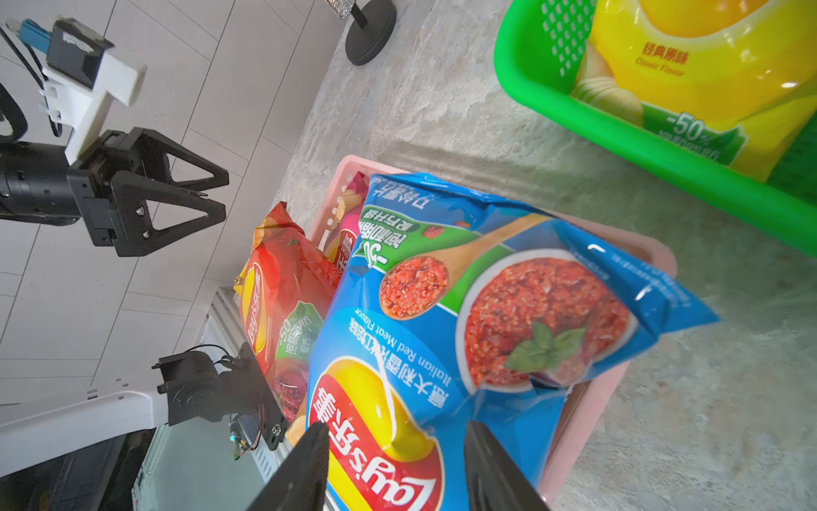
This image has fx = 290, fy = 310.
(1) How far do you have to raise or lower the gripper, in its own frame, to point straight at the blue bag @ (508, 309) (centimeters)?
Solution: 2.3 centimetres up
(2) is the blue bag @ (508, 309) left of the jaws
True or false?
Solution: false
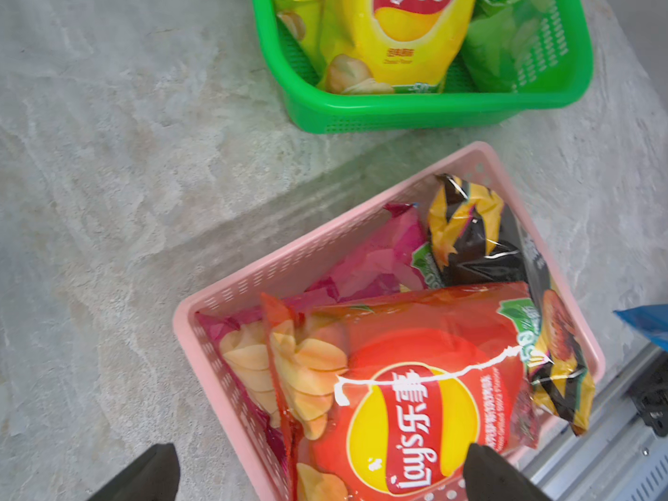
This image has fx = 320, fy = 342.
(3) How far do you have to raise or lower the gripper, in its own frame, to point straight at the black bag @ (479, 234) (centimeters)?
Solution: 0.3 centimetres up
(4) is the magenta bag @ (367, 264) left of the jaws
True or false?
Solution: false
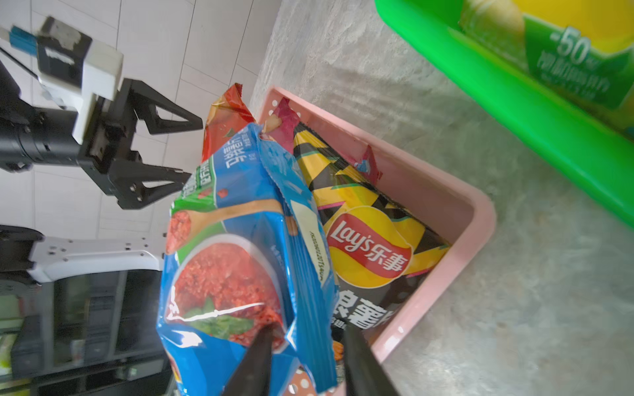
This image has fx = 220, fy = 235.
(5) is the black bag @ (370, 247) left of the jaws
True or false?
Solution: false
